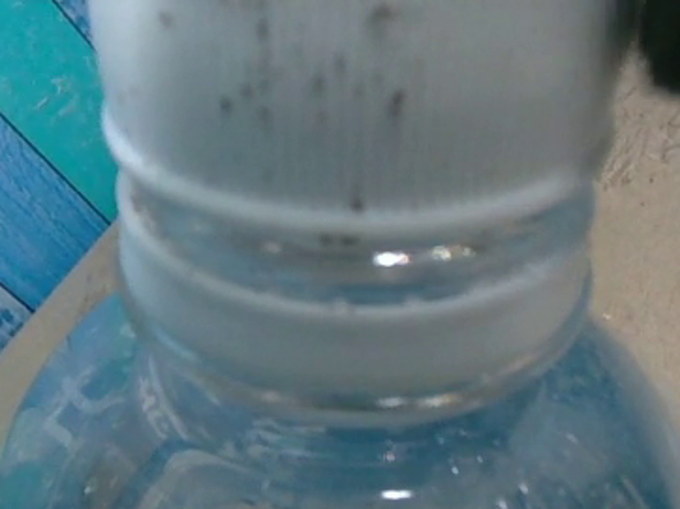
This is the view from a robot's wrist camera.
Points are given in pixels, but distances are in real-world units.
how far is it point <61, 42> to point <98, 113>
6.4 centimetres

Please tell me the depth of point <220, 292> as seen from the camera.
4.7 centimetres

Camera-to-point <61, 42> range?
58.0 centimetres

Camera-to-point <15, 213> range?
57.4 centimetres

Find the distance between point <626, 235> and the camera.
34.2 centimetres

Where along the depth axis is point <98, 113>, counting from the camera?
60.9 centimetres

